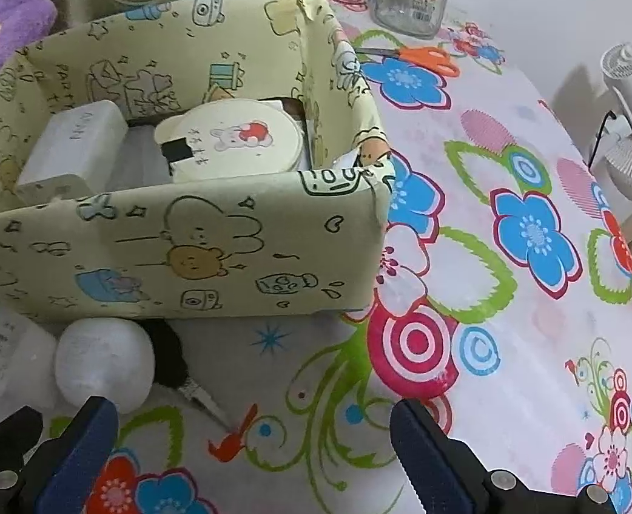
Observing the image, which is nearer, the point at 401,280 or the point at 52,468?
the point at 52,468

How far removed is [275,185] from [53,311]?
0.13m

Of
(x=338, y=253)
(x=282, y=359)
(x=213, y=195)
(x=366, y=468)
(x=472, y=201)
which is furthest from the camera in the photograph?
(x=472, y=201)

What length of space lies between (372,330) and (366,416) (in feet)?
0.14

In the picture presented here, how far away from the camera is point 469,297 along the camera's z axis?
200 millimetres

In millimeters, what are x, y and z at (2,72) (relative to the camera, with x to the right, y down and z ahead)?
(-175, -119, 142)

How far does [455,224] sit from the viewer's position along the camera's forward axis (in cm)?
22.4

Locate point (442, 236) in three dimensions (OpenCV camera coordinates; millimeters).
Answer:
(77, -13, 218)

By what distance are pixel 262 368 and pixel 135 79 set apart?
18.9 cm

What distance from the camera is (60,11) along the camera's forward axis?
340mm

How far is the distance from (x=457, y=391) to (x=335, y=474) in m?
0.07

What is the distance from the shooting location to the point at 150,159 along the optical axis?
22.2cm

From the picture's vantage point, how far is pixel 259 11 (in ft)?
0.58

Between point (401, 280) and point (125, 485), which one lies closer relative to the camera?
point (125, 485)

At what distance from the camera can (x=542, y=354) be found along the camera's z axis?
18.7 centimetres

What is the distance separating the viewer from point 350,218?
11.0 cm

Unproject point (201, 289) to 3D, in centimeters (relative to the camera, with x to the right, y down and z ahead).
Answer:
(-4.5, 1.2, 14.0)

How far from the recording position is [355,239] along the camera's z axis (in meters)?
0.12

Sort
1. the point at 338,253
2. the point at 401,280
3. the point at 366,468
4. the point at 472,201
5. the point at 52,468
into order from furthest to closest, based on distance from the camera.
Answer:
the point at 472,201
the point at 401,280
the point at 366,468
the point at 338,253
the point at 52,468

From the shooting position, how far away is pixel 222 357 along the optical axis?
0.559 ft

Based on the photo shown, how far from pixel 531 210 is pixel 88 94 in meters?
0.31

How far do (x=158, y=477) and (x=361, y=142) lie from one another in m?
0.16

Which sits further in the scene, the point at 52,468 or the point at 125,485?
the point at 125,485
